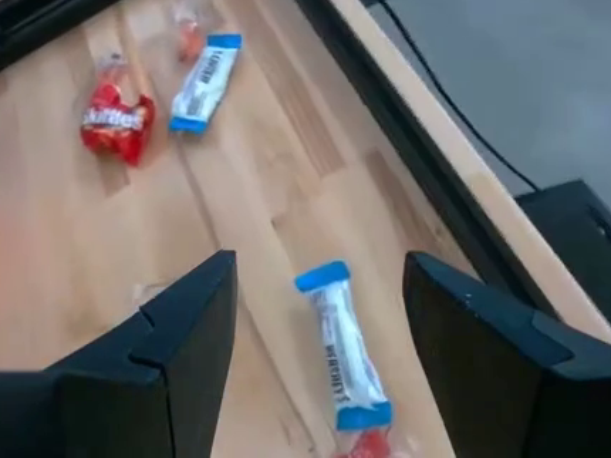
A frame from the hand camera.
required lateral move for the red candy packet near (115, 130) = Left.
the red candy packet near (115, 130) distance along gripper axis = 25.2 cm.
